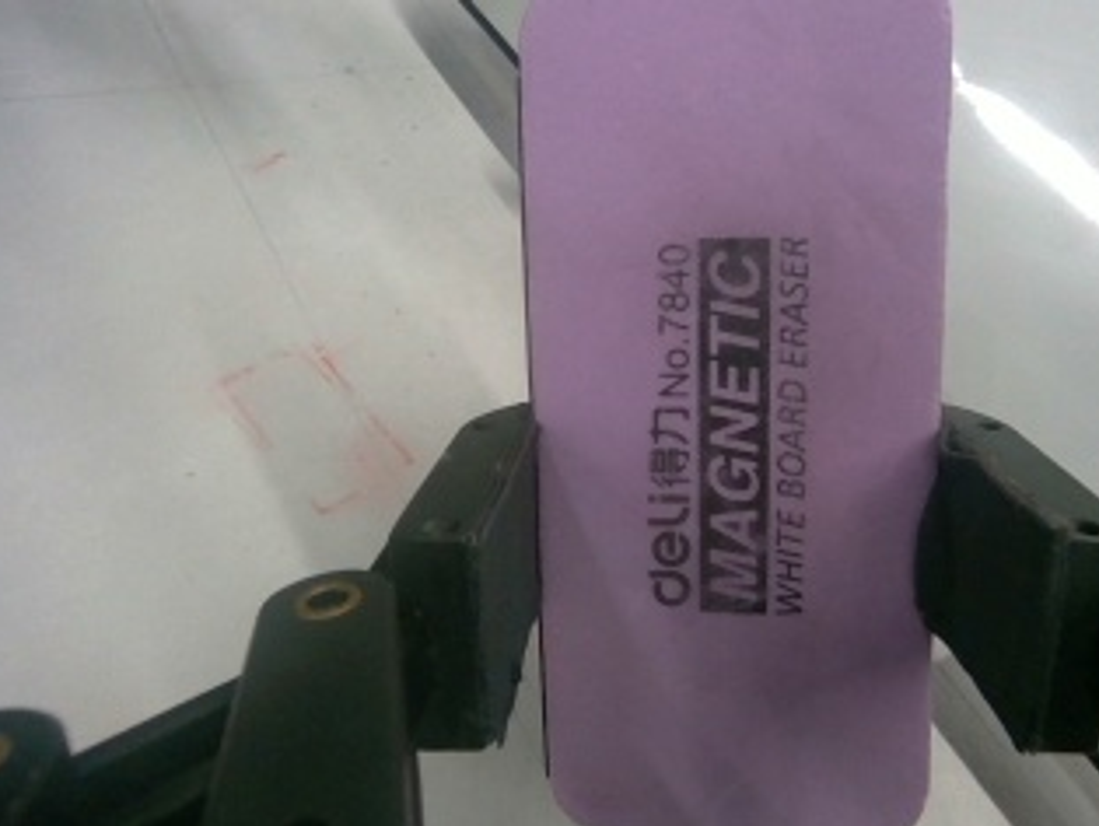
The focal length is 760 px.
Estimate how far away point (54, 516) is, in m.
0.149
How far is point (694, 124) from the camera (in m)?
0.079
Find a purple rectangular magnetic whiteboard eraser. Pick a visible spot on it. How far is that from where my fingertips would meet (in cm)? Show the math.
Where the fingertips would meet: at (720, 463), depth ≈ 11.2 cm
Purple rectangular magnetic whiteboard eraser: at (736, 120), depth ≈ 7.9 cm
Ahead = object depth - fingertip depth = 7.9 - 11.2 = -3.3 cm
Right of the fingertips ≈ -0.1 cm
Down from the fingertips ≈ -3.7 cm
Distance = √(ahead² + right² + down²) = √((-3.3)² + (-0.1)² + (-3.7)²) = 5.0 cm
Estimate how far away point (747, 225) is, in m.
0.081
